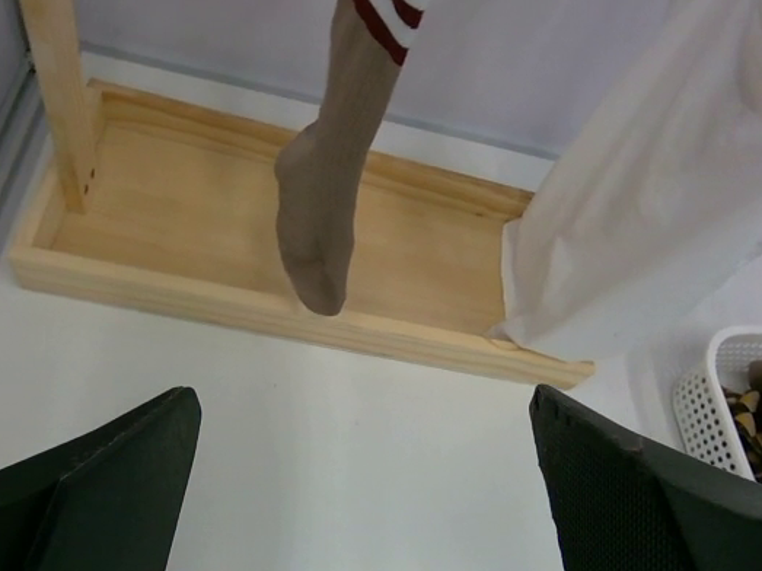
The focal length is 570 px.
The approach depth from the fingertips to the sock at pixel (379,9) is about 222 mm.
The sideways correction needed to align the end effector with the sock at pixel (379,9) is 9 mm to the right.
